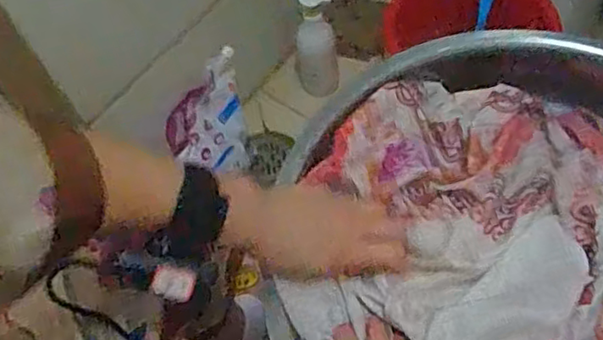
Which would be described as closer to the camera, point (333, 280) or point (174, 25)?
point (333, 280)

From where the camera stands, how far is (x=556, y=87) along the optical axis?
2.121ft

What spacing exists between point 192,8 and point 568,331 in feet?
2.72

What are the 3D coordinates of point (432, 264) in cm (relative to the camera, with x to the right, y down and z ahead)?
(10.1, 7.2, 47.8)

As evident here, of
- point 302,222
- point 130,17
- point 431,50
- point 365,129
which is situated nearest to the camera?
point 302,222

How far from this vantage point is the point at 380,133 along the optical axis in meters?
0.57

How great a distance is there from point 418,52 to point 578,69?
0.553 ft

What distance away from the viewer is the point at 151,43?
3.439 feet

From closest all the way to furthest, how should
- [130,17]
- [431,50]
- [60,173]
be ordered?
[60,173] → [431,50] → [130,17]

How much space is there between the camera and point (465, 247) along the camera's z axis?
470 mm

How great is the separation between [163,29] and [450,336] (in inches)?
31.17

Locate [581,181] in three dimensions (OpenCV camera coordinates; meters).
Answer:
(0.218, 0.009, 0.473)

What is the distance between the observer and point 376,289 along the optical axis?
497mm

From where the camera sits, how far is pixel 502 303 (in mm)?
430

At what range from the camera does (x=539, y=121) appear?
56.0 cm

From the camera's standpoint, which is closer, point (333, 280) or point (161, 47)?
point (333, 280)

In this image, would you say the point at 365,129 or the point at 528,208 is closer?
the point at 528,208

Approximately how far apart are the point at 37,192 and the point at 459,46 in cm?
42.6

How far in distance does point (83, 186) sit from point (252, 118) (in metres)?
0.95

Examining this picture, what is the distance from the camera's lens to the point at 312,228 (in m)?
0.48

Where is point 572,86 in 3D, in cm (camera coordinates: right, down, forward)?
(28.8, -8.8, 64.1)

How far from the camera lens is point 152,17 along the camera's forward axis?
3.393 feet

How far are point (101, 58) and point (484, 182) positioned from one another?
719 mm
